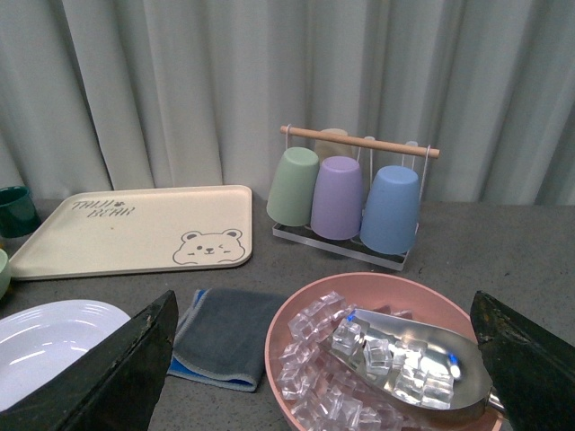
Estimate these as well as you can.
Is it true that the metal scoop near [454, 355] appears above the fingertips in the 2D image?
no
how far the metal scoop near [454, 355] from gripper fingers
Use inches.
10.3
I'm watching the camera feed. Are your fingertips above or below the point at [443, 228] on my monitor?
below
